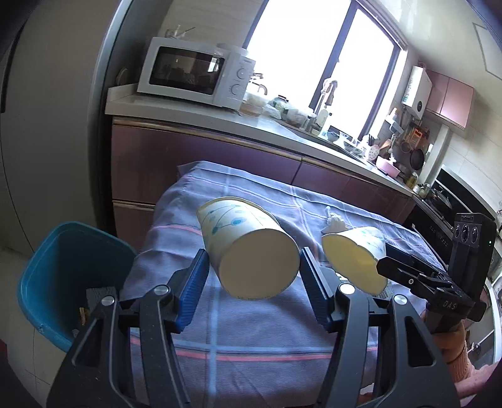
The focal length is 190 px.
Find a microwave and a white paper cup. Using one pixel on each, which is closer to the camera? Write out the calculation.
Microwave: pixel (208, 74), depth ≈ 62.2 cm
White paper cup: pixel (255, 260), depth ≈ 10.4 cm
Depths: 10.4 < 62.2
Answer: white paper cup
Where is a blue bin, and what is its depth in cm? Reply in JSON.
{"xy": [98, 261], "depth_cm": 25.1}
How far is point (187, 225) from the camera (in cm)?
25.7
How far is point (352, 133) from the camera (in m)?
1.62
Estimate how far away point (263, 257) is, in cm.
10.5
